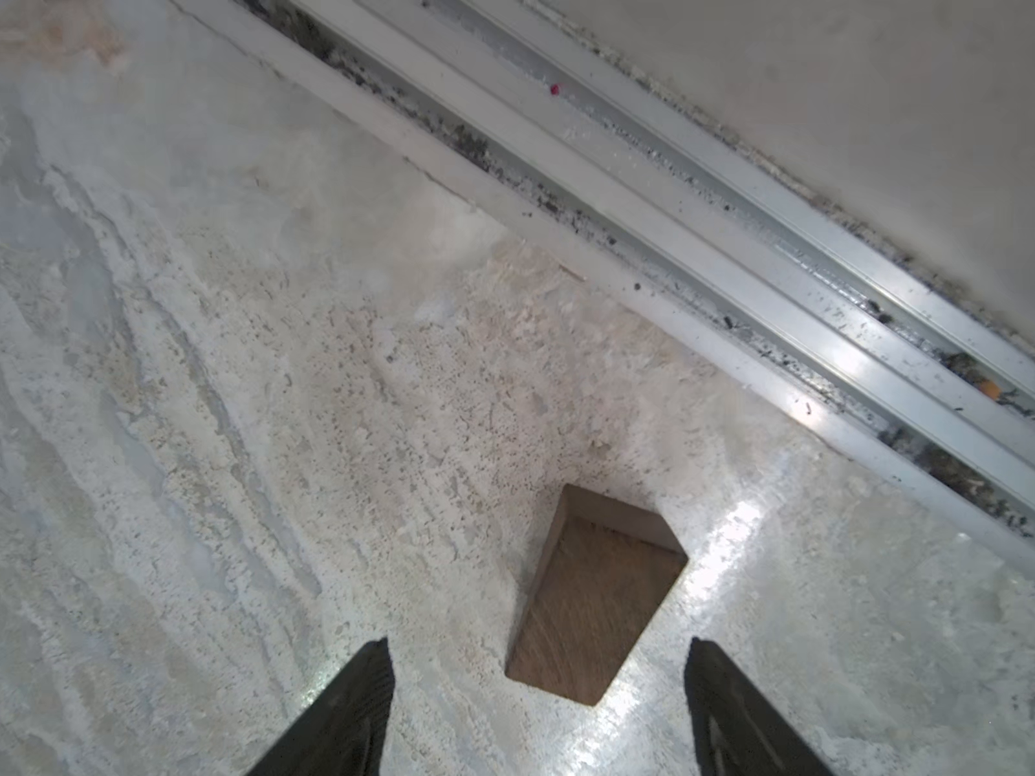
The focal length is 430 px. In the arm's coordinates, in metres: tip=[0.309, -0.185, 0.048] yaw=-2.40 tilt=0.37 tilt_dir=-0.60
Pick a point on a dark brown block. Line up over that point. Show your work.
Dark brown block: at (599, 590)
Where the gripper would land: (538, 612)
Gap right in the picture ≈ 0.016 m
Gap up in the picture ≈ 0.008 m
Picture right, in the arm's axes = (cos(yaw), sin(yaw)) = (cos(-2.40), sin(-2.40)) = (-0.737, -0.675)
Picture up, in the arm's axes = (-sin(yaw), cos(yaw)) = (0.675, -0.737)
Move = gap right × picture right + gap up × picture up = 0.016 × (-0.737, -0.675) + 0.008 × (0.675, -0.737) = (-0.006, -0.017) m
Target = tip + move = (0.309, -0.185) + (-0.006, -0.017) = (0.303, -0.202) m
Length of the move = √((-0.006)² + (-0.017)²) = 0.018 m
Lined up before the move (within 0.02 m)? 0.018 < 0.02, so yes
